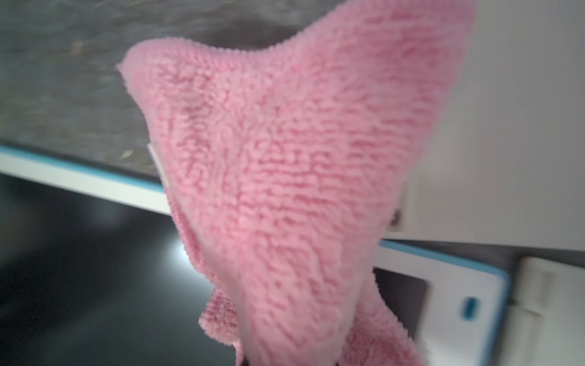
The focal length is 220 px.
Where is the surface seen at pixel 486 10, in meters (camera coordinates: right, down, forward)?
(0.077, -0.064, 0.090)

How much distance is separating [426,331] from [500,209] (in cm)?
6.0

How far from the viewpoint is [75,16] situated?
0.350 ft

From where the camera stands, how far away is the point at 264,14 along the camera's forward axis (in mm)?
99

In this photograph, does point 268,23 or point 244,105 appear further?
point 268,23

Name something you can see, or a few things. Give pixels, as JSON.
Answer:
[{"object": "fluffy pink cloth", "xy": [296, 162]}]

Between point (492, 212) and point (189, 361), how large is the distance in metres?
0.157

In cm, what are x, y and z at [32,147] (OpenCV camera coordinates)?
(-13.4, -1.7, 11.3)

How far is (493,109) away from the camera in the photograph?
93 mm

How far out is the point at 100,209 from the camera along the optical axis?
111mm

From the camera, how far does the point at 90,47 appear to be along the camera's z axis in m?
0.107

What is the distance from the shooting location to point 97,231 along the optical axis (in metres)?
0.111

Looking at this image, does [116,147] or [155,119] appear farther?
[116,147]

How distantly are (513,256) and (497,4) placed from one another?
97mm

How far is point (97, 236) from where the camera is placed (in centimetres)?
11.1

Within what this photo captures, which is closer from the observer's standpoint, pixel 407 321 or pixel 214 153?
pixel 214 153

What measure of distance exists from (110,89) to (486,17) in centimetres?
16.9

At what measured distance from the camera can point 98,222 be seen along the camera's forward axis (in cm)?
11.1
